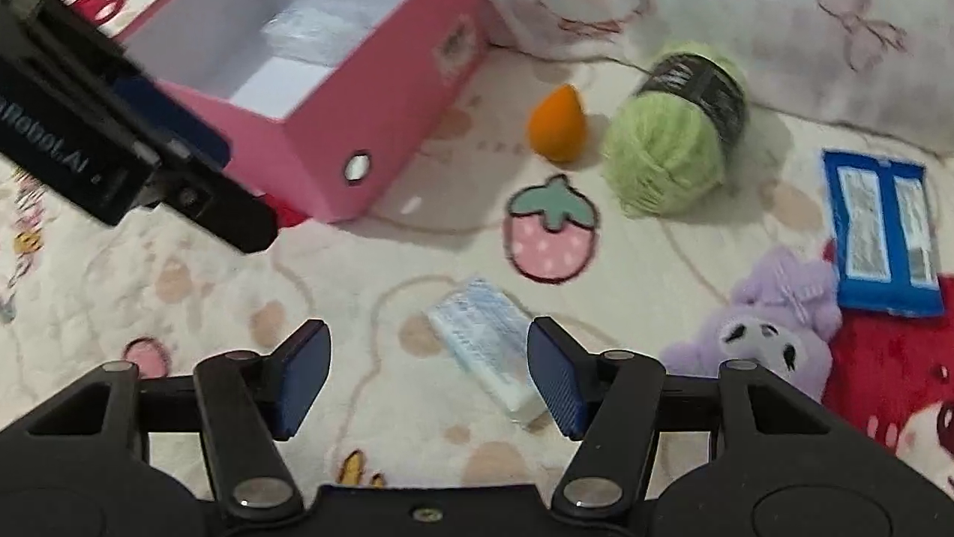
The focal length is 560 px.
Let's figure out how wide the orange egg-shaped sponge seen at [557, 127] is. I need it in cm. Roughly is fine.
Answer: Roughly 4 cm.
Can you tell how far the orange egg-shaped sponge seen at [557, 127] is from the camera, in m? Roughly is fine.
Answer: Roughly 0.32 m.
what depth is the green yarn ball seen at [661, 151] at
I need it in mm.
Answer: Roughly 265 mm.
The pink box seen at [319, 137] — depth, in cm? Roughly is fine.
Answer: Roughly 30 cm.
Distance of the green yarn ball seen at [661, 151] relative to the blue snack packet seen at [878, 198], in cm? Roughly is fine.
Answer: Roughly 14 cm.
